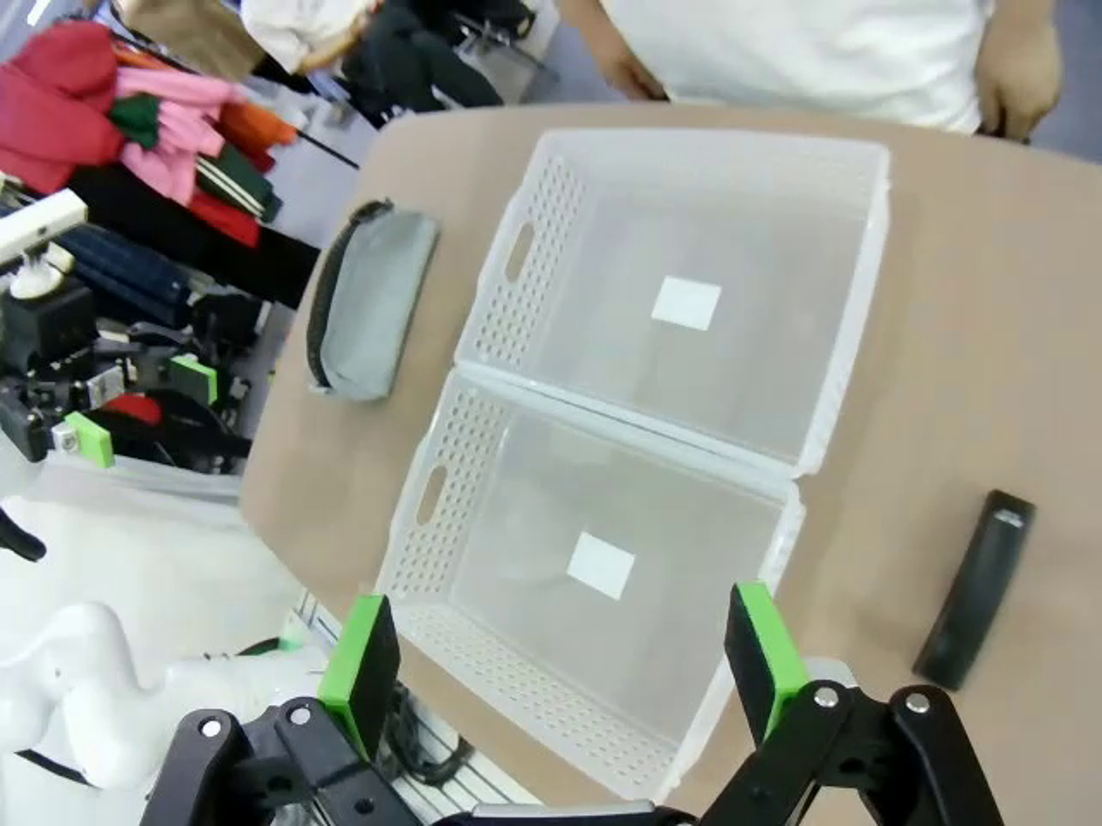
What's the span of the grey pouch along its longest direction?
[A] 33 cm
[B] 21 cm
[B]
Compare the depth of the white label at pixel (598,563) and the grey pouch; which is closer to the camera?
[A] the grey pouch
[B] the white label
[B]
In three-dimensional space, how far apart are the grey pouch at pixel (372,271) and the white label at pixel (598,563)?
[A] 21 cm
[B] 6 cm
[C] 11 cm
[D] 39 cm
[D]
